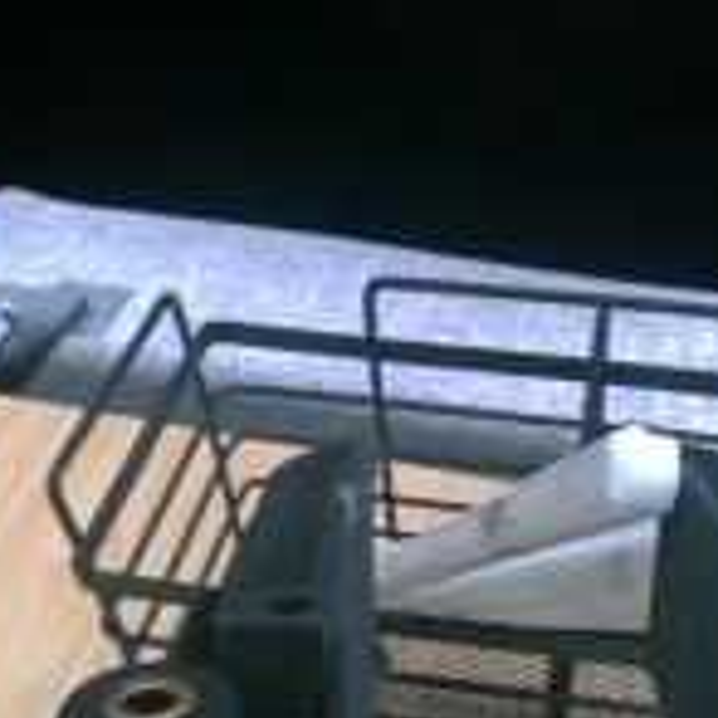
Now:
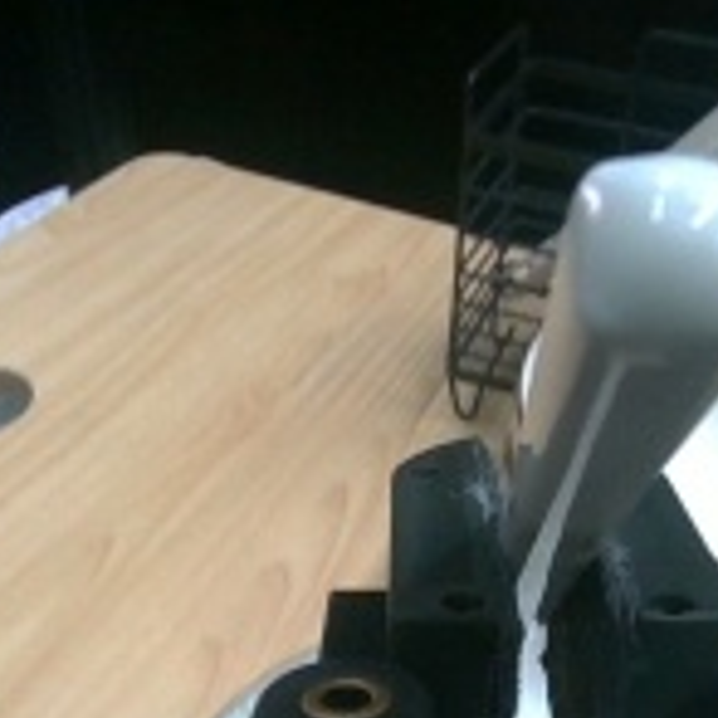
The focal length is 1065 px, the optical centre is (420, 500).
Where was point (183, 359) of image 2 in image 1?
out of view
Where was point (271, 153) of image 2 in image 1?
[81, 175]
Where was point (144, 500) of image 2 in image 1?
out of view
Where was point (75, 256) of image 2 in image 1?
out of view
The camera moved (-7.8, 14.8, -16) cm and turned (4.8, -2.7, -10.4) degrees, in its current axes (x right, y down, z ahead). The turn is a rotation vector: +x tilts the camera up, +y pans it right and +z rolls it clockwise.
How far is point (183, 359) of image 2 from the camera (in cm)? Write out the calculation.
Same point in image 1: out of view, so can't triangulate
Depth ~ 48.6 cm
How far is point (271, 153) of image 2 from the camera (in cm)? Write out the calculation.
Same point in image 1: (81, 175)
Lens distortion: small
Without the rotation = (81, 175) rotated by (-4.8, 2.7, 10.4) degrees = (196, 224)
Parallax in x = 196 - 271 = -75 px
Pixels from centre = 196 - 420 = -224 px
Depth = (focal length * move right - pixels from centre * move ahead) / parallax = (1065 * (-7.8) - (-224) * (-16)) / (-75) = (-8307 - 3584) / (-75) = -11891 / (-75) = 158.5 cm
